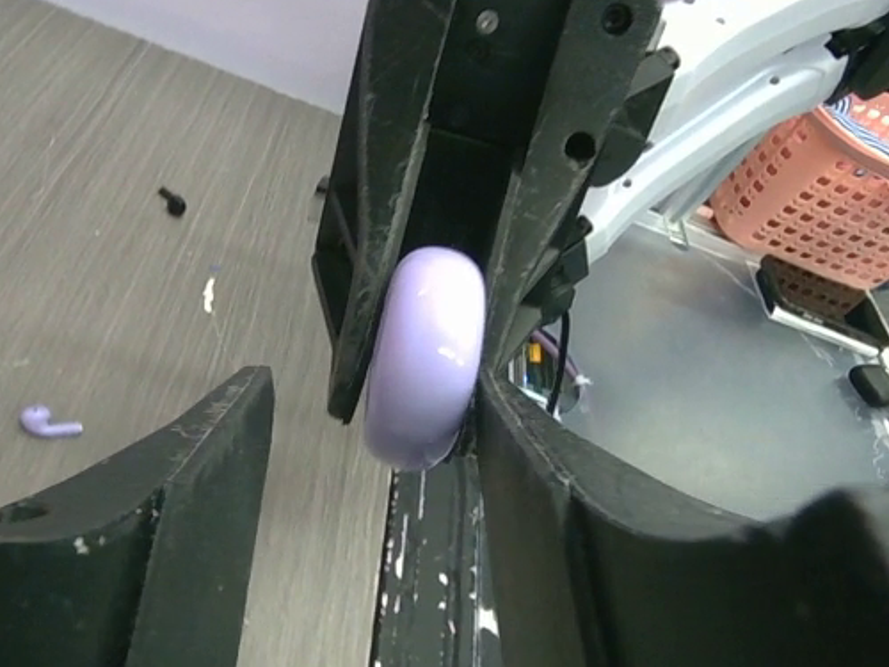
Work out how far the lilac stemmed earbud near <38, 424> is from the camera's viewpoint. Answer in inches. 15.3
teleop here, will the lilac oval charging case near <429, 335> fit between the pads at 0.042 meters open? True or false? true
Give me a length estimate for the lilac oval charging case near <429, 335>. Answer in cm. 4.8
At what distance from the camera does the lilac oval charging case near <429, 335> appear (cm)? 13.8
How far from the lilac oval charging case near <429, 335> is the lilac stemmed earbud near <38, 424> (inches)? 12.9
